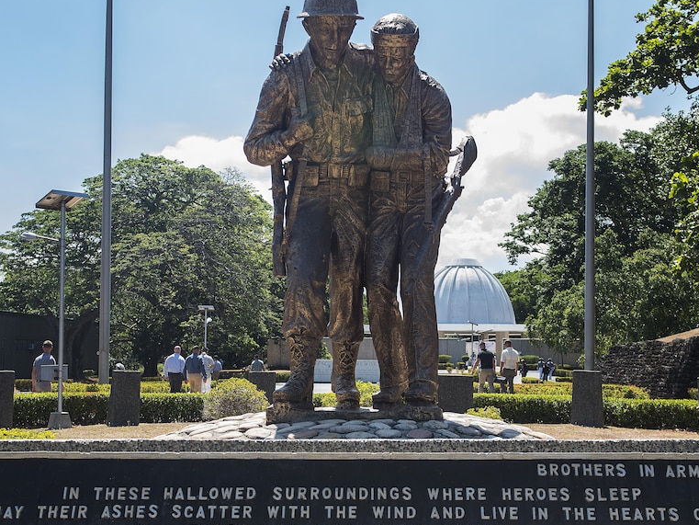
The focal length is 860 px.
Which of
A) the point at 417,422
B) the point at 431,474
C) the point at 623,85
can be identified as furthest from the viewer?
the point at 623,85

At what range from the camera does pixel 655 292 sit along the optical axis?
30333mm

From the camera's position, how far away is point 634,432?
15.5m

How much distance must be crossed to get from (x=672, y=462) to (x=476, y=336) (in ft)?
199

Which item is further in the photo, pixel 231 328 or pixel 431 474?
pixel 231 328

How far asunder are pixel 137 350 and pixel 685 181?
2840 cm

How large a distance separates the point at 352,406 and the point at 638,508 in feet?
9.22

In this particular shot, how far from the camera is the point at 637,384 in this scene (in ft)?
74.1

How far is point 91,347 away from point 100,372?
2723 cm

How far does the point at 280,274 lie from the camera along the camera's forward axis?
257 inches

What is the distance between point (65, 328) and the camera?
38820 millimetres

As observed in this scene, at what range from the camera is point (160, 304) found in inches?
1403

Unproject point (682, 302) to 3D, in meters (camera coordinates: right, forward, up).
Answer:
(11.58, 30.05, -1.41)

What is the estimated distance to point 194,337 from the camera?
35835 millimetres

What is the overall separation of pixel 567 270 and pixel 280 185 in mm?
37056

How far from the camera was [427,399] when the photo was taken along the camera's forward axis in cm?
613

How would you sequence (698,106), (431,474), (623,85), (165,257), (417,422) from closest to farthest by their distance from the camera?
(431,474), (417,422), (623,85), (698,106), (165,257)

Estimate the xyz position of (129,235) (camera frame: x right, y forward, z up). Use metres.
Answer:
(-9.25, 36.40, 1.12)

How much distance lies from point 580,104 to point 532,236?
23511 mm

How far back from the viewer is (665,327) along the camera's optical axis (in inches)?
1213

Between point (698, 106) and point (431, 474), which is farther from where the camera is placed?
point (698, 106)

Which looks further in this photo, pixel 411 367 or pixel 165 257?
pixel 165 257

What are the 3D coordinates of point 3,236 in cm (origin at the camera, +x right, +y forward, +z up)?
(-1587, 3960, 118)
